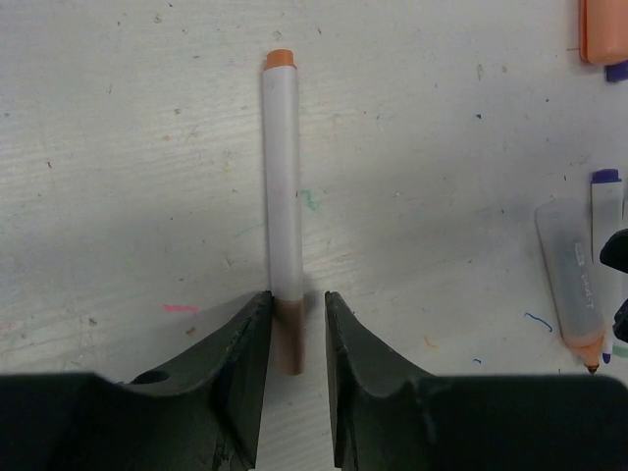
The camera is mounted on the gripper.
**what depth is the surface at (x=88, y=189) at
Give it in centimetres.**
Approx. 12.8 cm.

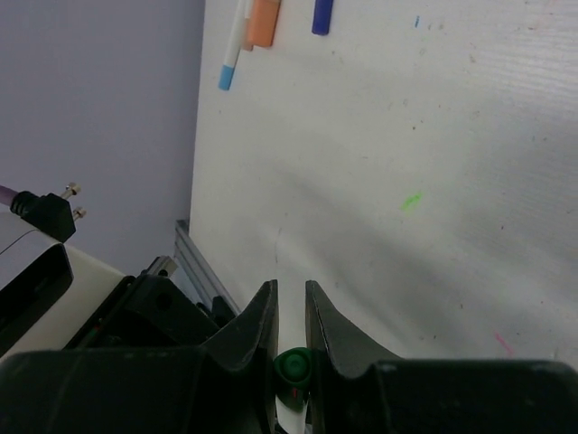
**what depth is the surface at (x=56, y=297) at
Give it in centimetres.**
Approx. 14.9 cm.

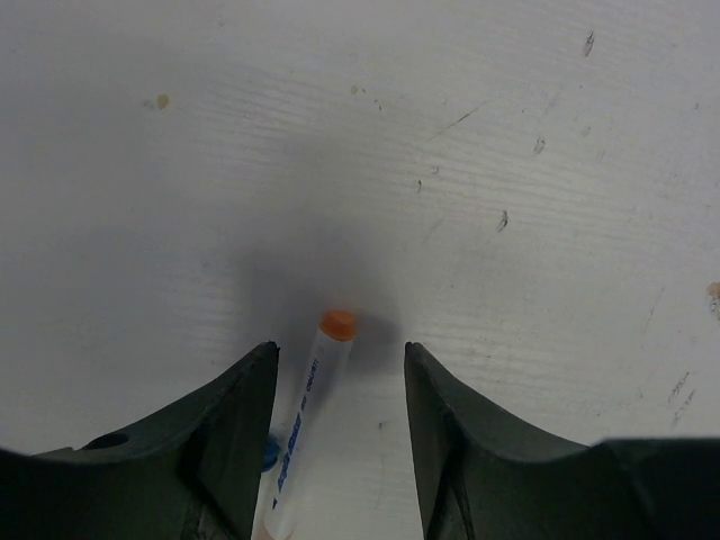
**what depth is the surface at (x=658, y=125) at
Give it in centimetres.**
Approx. 14.9 cm.

